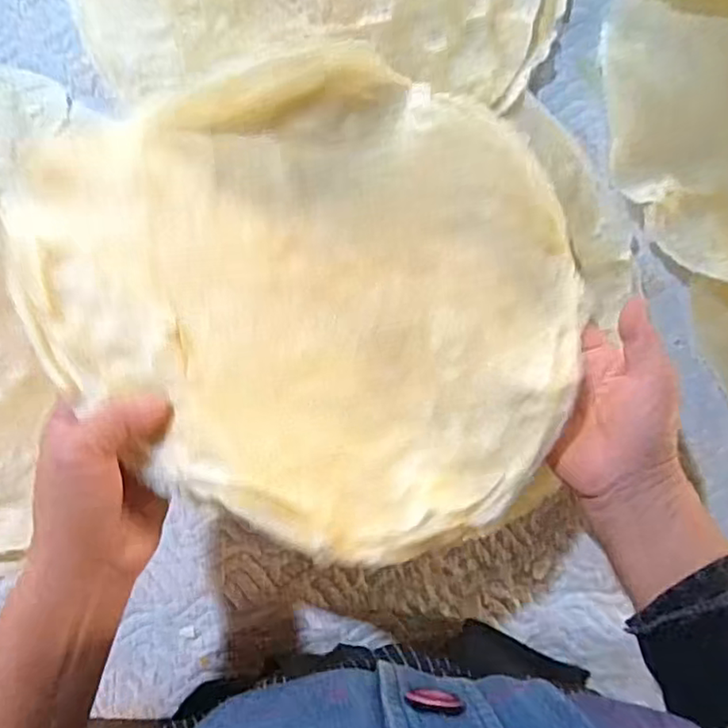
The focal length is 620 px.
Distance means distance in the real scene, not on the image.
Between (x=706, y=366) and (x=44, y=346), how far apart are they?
47.9 centimetres

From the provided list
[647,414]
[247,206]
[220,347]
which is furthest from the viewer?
[247,206]

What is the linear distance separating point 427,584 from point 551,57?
42.0 cm

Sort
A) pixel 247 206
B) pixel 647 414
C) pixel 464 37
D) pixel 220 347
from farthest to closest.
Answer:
pixel 464 37
pixel 247 206
pixel 647 414
pixel 220 347

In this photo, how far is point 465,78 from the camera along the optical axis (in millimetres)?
505

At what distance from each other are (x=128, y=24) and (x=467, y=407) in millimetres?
390

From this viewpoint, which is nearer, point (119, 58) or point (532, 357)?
point (532, 357)

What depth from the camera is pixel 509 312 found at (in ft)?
1.458

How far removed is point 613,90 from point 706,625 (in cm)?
37.8

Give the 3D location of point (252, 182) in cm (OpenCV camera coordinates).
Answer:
(-8.4, -13.0, 45.2)

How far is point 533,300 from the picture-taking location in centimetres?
44.7

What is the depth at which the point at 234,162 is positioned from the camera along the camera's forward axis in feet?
1.488

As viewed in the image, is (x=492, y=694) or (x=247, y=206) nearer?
(x=492, y=694)

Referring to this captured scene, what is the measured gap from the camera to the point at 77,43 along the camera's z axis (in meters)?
0.475

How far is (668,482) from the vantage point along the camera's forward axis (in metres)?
0.389

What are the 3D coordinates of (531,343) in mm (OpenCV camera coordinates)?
(108, -11, 433)

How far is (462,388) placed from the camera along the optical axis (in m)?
0.419

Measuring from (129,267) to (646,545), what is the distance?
0.346m

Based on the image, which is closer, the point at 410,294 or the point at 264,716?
the point at 264,716

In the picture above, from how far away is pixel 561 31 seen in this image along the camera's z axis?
0.528 meters

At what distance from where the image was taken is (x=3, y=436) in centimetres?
43.2

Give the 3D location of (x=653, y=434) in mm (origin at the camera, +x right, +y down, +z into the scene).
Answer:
(168, 44, 391)

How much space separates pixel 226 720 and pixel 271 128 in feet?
1.293
